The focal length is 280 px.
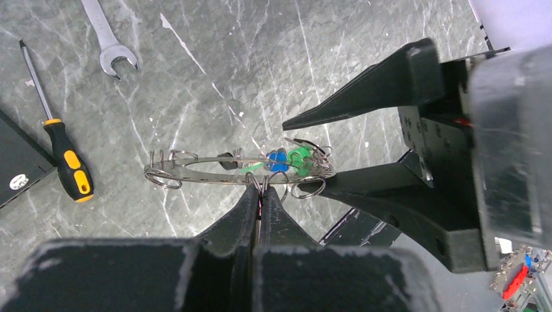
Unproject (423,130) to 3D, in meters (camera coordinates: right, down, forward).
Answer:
(0.078, -0.014, 0.146)

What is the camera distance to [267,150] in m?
0.45

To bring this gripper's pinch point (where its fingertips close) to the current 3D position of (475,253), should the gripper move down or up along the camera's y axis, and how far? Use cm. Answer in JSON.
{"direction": "down", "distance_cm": 2.1}

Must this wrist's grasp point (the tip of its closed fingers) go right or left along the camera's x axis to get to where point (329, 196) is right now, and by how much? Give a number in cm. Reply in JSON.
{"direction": "right", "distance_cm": 4.2}

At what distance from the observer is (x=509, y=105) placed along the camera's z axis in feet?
0.30

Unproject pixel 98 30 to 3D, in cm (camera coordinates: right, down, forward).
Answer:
(-22.5, -16.3, 35.4)

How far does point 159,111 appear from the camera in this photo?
1.277ft

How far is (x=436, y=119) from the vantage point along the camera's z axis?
0.13 metres

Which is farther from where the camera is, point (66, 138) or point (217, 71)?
point (217, 71)

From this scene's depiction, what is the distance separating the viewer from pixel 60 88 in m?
0.35

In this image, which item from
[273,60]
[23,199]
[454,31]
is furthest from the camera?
[454,31]

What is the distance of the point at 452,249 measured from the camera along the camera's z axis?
11.1 cm

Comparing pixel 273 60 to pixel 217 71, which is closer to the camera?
pixel 217 71

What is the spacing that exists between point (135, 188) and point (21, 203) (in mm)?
125

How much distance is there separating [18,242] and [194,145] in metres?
0.24

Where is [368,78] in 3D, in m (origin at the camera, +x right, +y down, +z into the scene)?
(0.043, -0.037, 0.130)

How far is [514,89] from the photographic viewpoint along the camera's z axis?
0.291 ft

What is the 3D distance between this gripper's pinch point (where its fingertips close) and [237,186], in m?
0.29

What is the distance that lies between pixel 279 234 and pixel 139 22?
0.40 m

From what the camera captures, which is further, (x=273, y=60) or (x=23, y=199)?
(x=273, y=60)

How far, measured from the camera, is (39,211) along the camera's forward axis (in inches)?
13.39

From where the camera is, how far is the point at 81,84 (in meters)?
0.35

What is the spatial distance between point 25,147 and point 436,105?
404 mm

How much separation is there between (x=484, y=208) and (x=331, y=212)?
0.40 meters

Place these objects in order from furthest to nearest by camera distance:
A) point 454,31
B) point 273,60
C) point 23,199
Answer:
point 454,31 → point 273,60 → point 23,199

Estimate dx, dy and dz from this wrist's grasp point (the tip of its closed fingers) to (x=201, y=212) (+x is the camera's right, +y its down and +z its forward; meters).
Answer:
(-0.103, 0.063, 0.265)

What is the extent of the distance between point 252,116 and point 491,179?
366mm
